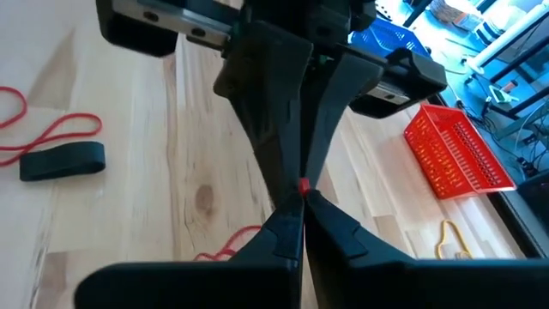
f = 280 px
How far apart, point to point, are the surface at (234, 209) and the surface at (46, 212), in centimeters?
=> Roughly 14.3 centimeters
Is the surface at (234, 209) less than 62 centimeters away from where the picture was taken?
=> Yes
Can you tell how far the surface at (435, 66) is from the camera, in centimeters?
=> Roughly 15.8 centimeters
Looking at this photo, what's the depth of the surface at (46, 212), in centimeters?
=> Roughly 20.1 centimeters
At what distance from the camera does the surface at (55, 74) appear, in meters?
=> Roughly 0.262 meters
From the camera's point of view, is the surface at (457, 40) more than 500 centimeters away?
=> No
